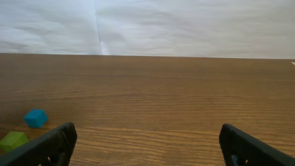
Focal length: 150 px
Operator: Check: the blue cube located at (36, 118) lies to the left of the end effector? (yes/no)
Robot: yes
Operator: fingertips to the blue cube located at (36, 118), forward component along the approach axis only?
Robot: 0.160 m
